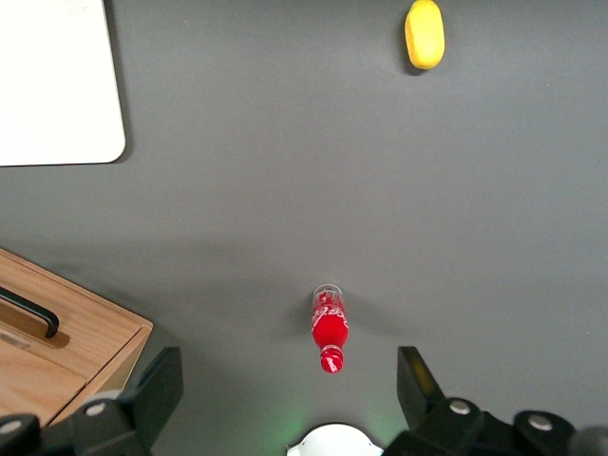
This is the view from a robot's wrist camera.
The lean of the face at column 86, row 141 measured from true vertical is 89°.
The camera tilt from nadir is 15°.
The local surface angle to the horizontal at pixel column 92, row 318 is 83°.
